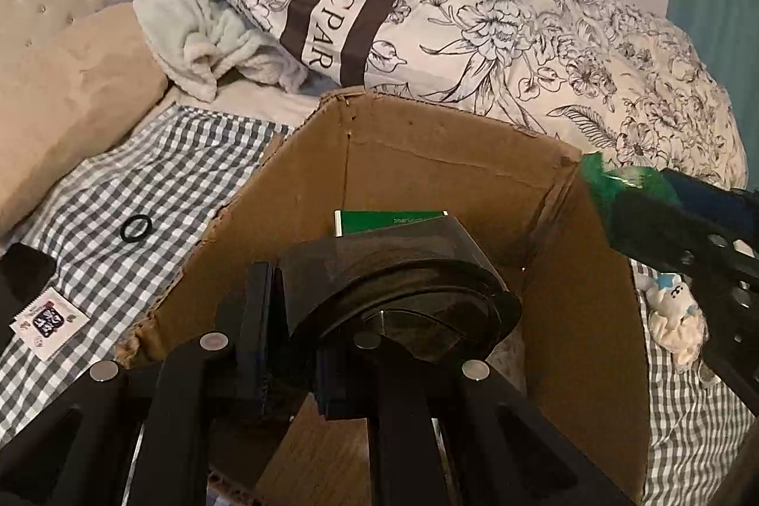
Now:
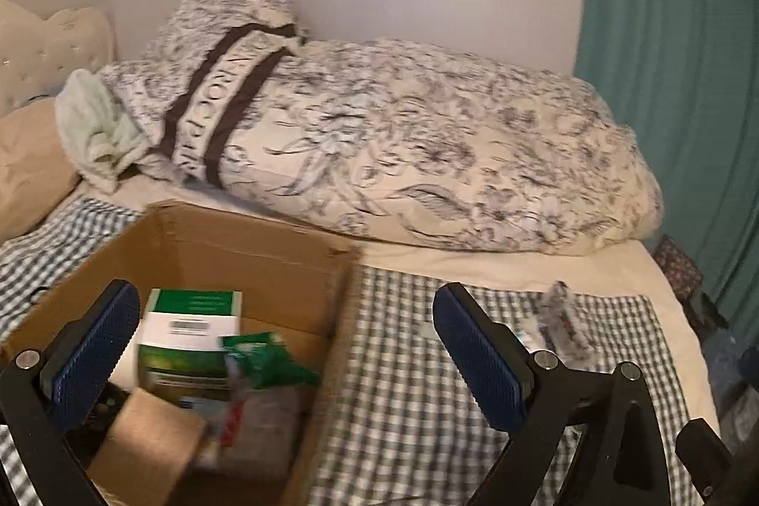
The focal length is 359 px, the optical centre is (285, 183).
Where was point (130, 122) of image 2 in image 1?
[236, 17]
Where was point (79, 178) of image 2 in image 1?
[169, 84]
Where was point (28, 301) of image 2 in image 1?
[120, 235]
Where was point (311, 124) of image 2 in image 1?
[467, 25]
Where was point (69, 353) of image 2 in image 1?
on the gripper
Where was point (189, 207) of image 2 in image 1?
[380, 97]
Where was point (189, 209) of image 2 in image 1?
[380, 99]
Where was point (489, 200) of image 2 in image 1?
[630, 132]
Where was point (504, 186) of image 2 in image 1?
[641, 120]
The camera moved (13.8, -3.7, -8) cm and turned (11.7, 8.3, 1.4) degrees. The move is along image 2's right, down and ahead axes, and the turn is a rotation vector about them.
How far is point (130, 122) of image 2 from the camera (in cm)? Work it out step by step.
Same point in image 1: (236, 17)
Lens distortion: too large to triangulate
Depth by eye ≈ 67.9 cm
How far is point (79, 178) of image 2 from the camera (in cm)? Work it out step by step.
Same point in image 1: (169, 84)
Lens distortion: too large to triangulate
Depth by eye ≈ 69.6 cm
